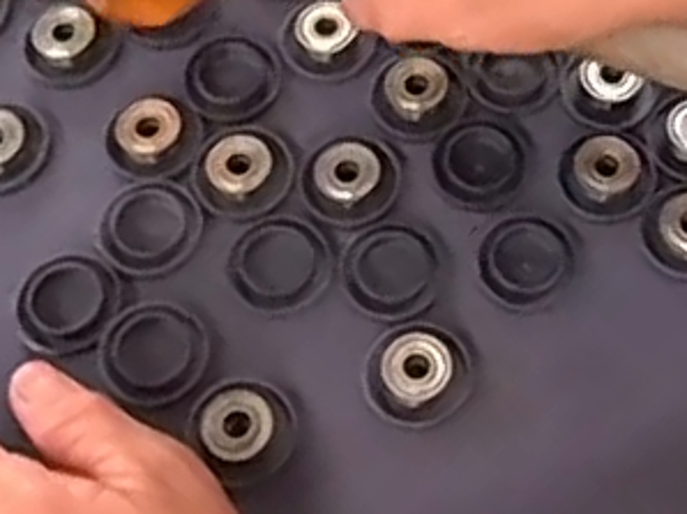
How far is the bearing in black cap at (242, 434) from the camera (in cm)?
39.1
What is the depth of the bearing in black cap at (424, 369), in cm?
41.4
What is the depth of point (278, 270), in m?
0.421
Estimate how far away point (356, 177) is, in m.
0.433
